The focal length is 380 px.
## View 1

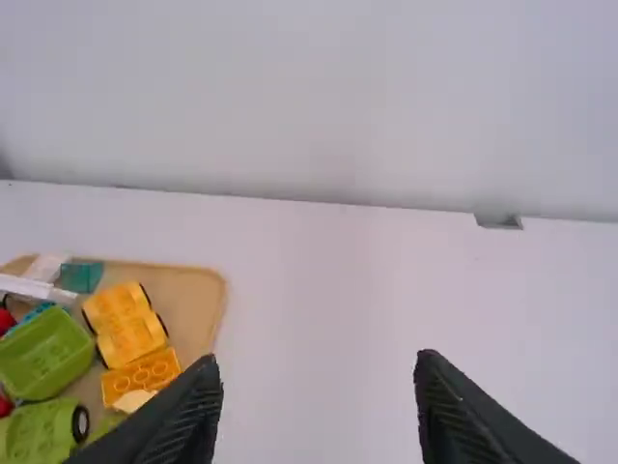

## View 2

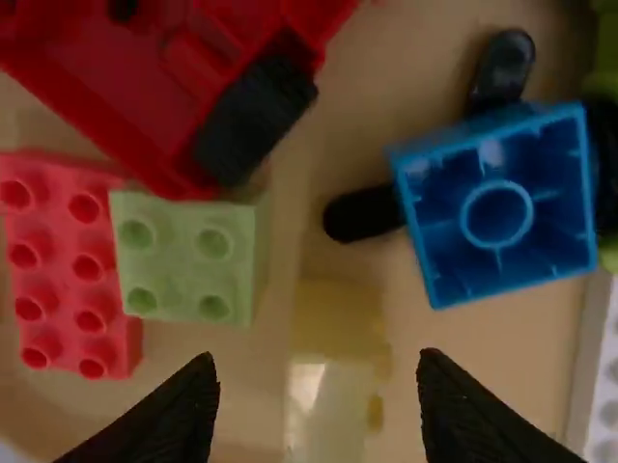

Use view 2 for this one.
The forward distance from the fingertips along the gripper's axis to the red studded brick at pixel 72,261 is 15 millimetres.
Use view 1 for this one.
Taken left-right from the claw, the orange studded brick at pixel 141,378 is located 158 millimetres left.
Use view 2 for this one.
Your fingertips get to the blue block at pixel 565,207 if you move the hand 47 millimetres right, 46 millimetres up and 3 millimetres back.
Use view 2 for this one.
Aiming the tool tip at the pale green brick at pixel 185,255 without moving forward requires 31 millimetres left and 30 millimetres up.
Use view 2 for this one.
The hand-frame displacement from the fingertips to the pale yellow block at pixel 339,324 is 5 millimetres right, 13 millimetres up and 2 millimetres forward.
